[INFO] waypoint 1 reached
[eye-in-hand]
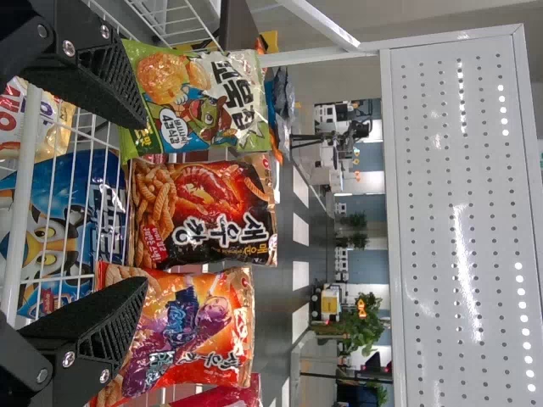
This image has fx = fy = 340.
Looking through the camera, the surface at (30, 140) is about 31.6 cm away.
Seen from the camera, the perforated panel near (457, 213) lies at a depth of 45.1 cm.
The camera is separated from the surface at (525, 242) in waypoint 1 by 42.8 cm.
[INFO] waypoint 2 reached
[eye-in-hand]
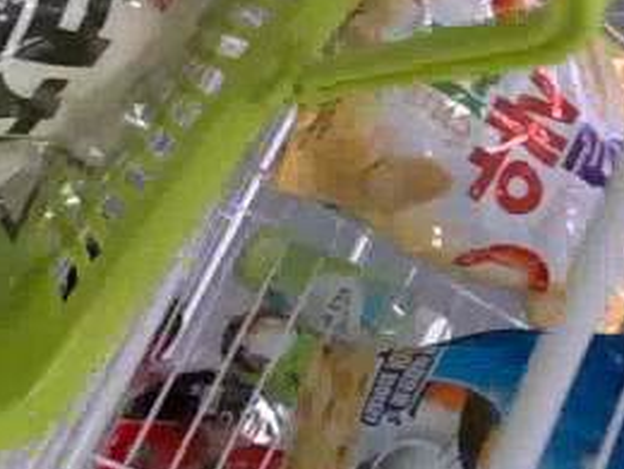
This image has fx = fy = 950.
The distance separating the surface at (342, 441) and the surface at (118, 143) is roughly 25.4 cm.
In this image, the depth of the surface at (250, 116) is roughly 25.3 cm.
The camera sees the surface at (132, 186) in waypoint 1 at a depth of 46.0 cm.
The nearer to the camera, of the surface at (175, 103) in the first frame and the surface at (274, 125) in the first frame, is the surface at (175, 103) in the first frame.
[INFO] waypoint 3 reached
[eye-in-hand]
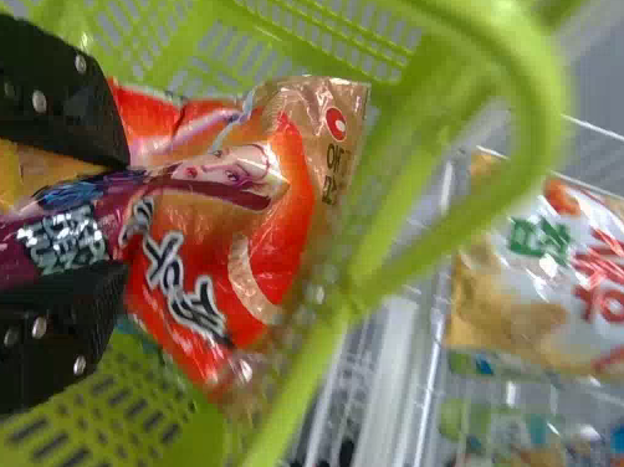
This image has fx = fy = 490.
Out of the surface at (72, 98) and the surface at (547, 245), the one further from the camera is the surface at (547, 245).
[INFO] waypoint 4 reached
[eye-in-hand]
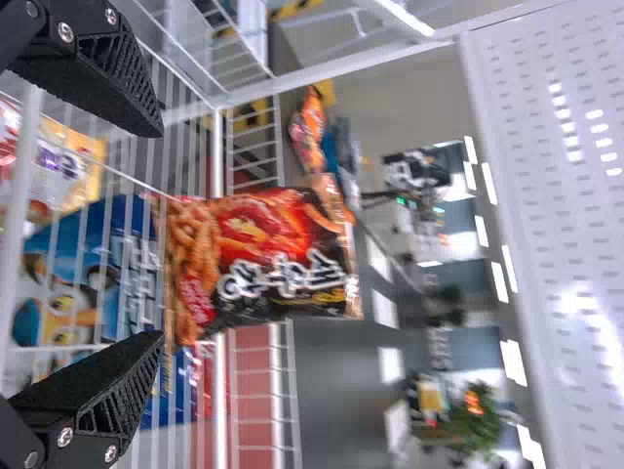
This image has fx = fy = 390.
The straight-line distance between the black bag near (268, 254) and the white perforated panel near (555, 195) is 29.8 cm.
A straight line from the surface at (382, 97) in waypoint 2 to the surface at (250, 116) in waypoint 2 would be 23.6 cm long.
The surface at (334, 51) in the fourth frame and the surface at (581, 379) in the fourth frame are 195.6 cm apart.
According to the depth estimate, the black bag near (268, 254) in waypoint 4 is 39.7 cm from the camera.
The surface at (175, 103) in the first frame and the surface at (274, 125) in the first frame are 125.3 cm apart.
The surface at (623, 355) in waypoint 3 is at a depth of 37.8 cm.
